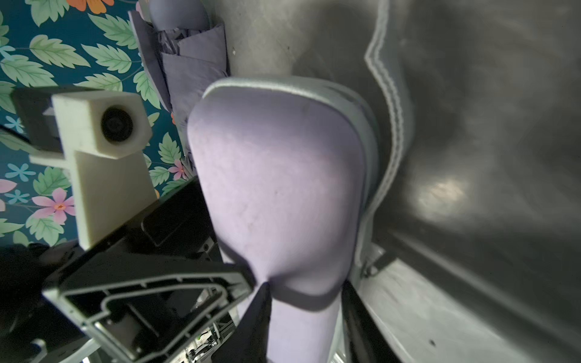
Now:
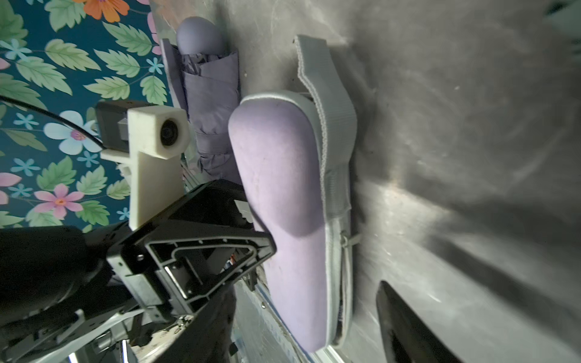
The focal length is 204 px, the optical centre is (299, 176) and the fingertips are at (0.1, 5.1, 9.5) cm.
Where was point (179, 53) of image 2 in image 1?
[154, 30]
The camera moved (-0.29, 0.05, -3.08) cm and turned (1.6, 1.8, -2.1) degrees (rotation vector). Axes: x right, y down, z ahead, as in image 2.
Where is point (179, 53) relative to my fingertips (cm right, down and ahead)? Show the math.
In image 1: (154, 30)
Lens distortion: small
With the camera's turn undone = (154, 30) rotated by (-1.6, -1.8, 2.1) degrees = (153, 30)
Shift in x = 153 - 179 = -26 px
Pixels from centre = 153 - 299 = -146 px
Depth = (focal length * move right - pixels from centre * move ahead) / shift = (204 * (-0.29) - (-146) * (-3.08)) / (-26) = (-59.16 - 449.68) / (-26) = -508.84 / (-26) = 19.6 cm
Right of the camera: about -11.6 cm
Down from the camera: about -11.1 cm
Offset = (right, down, depth) - fingertips = (-11.6, -11.1, 19.6) - (0.1, 5.1, 9.5) = (-11.7, -16.2, 10.1) cm
Is that point where the fingertips would close? no
